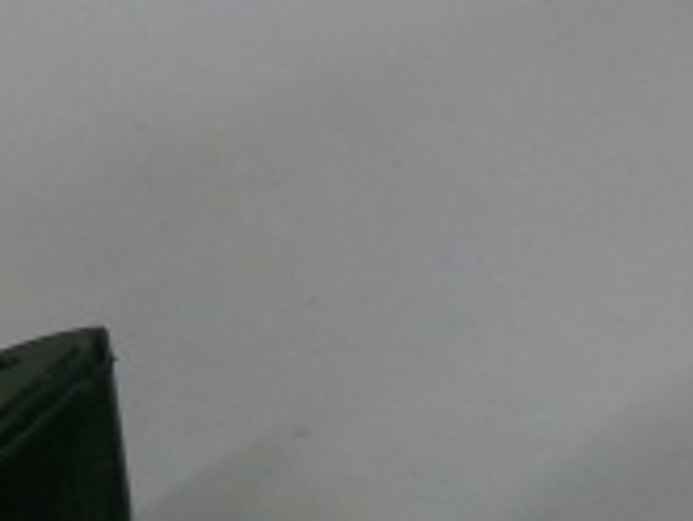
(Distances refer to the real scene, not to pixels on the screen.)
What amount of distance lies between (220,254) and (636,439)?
0.07 m

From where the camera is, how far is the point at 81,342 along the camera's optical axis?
0.08 metres

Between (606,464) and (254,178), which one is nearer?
(606,464)

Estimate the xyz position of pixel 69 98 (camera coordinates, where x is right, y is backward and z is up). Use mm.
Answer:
(-44, -154, 26)

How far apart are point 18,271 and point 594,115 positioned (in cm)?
9.1

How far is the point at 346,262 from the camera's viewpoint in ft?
0.44

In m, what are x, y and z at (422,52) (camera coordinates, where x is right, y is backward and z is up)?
(0.013, -0.157, 0.035)

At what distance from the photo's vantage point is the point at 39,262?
0.14m

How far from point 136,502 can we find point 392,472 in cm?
3.2

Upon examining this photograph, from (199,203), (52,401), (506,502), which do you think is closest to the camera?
(52,401)

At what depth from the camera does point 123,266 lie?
0.447ft

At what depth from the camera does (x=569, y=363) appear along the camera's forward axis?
0.12 m

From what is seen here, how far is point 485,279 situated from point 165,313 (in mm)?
45

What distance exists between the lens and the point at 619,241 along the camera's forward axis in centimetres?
13.5

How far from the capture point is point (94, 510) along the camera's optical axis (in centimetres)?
8.4

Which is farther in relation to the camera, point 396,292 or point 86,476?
point 396,292

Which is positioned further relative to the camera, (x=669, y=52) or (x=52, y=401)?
(x=669, y=52)

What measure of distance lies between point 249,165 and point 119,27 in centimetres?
3.8

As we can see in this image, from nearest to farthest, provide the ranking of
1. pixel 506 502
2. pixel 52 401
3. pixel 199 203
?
1. pixel 52 401
2. pixel 506 502
3. pixel 199 203

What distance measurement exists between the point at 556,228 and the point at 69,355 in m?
0.08

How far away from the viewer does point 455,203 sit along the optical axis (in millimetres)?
140

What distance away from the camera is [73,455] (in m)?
0.08

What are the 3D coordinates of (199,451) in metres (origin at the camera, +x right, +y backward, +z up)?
(-0.019, -0.120, -0.025)
